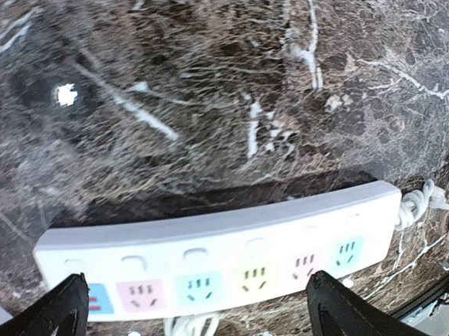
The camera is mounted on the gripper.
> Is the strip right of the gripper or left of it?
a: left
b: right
b
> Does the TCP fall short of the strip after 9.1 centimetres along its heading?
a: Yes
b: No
b
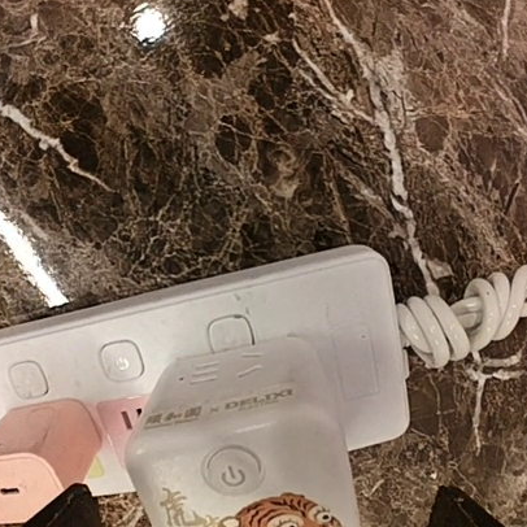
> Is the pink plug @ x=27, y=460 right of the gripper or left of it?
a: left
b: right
a
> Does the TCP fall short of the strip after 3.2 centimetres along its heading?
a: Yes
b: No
a
